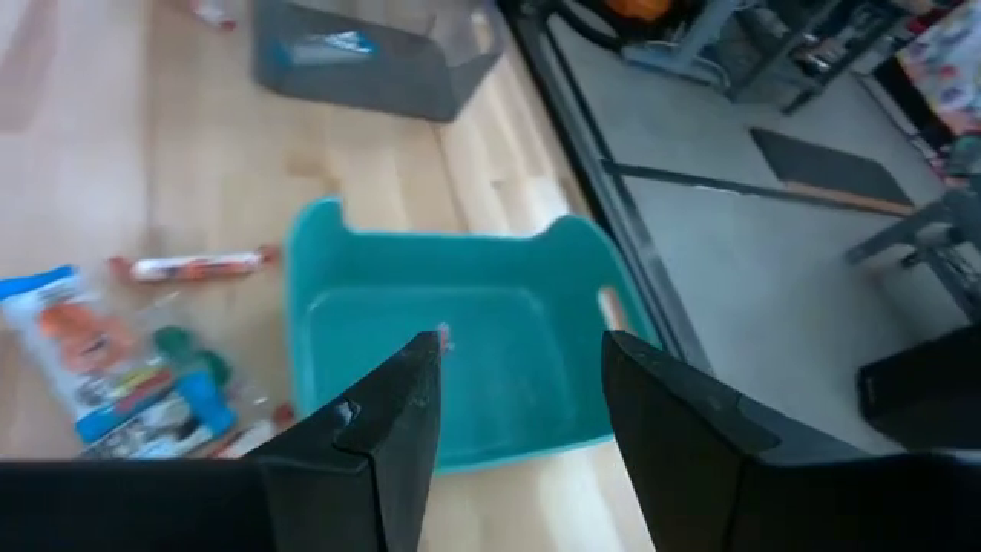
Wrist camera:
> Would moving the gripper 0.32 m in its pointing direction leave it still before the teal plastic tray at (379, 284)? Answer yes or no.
no
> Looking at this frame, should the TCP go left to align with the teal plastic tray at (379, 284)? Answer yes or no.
yes
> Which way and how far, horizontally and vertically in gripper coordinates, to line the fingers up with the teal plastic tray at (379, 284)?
0.081 m left, then 0.065 m down
